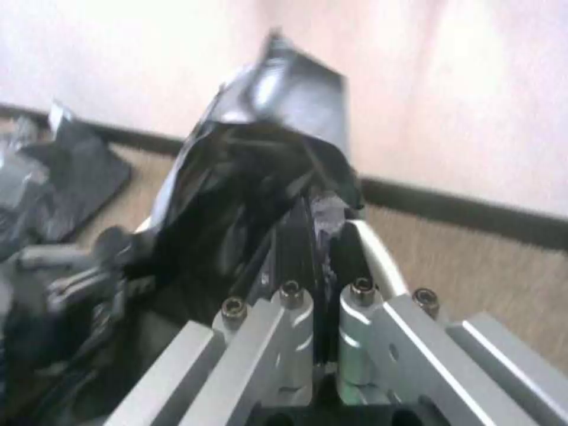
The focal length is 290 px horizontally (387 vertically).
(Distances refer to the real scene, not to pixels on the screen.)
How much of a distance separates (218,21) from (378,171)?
1.172 feet

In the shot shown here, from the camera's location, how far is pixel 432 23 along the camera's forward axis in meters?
0.38

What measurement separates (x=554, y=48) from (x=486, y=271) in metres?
0.27

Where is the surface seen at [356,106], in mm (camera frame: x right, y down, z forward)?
(124, -138, 496)

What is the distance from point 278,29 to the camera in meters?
0.46

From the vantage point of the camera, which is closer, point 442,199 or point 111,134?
point 442,199

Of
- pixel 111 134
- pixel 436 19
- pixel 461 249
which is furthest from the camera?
pixel 111 134

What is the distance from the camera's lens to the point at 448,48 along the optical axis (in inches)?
15.33

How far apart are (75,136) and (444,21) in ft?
2.27

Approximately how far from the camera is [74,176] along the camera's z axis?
587 millimetres

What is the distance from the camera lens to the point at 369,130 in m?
0.52

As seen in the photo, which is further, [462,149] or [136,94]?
[136,94]

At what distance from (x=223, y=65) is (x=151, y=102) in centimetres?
23.5

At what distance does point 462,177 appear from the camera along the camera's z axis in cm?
49.7

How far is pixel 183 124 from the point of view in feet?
2.23

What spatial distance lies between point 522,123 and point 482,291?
0.21 metres

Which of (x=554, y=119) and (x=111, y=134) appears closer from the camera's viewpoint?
(x=554, y=119)

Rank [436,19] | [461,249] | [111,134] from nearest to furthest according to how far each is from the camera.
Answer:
[436,19] → [461,249] → [111,134]

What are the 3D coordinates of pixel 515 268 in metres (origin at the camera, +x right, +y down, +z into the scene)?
(0.394, 0.071, 0.485)

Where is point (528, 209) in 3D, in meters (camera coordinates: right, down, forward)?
(0.409, -0.004, 0.478)

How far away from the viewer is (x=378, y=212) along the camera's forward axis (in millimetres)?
584

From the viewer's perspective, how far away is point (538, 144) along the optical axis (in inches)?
16.43

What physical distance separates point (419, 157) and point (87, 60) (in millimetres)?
735
